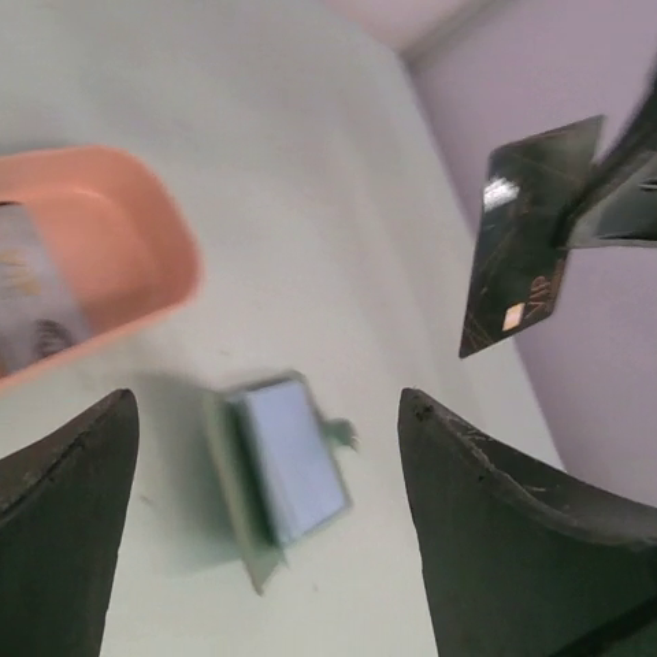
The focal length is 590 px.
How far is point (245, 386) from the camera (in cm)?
39.2
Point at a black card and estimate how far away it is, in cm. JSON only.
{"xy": [538, 167], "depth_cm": 19.0}
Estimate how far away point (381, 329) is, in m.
0.54
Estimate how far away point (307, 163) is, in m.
0.56
